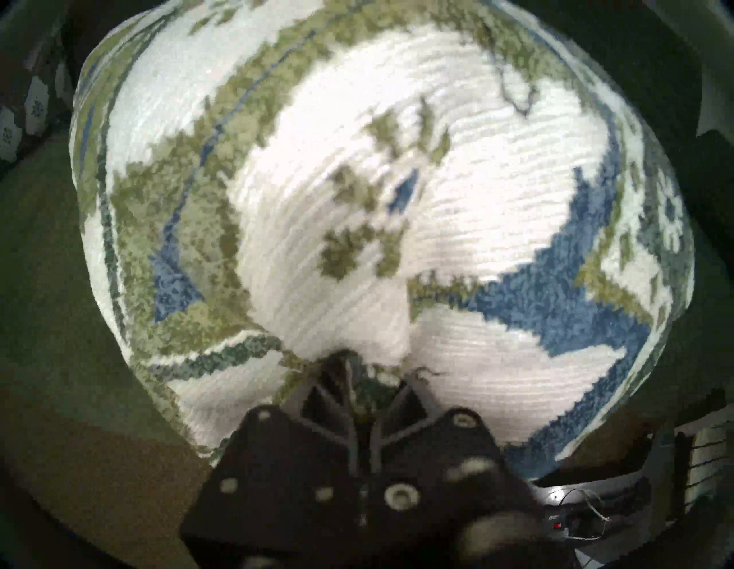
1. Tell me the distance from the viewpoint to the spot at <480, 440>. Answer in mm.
69 mm.
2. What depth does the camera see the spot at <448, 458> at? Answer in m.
0.062 m.
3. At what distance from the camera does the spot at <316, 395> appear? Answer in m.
0.088 m.
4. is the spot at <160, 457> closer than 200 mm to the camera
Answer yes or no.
No.
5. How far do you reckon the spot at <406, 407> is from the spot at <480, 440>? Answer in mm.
30 mm.
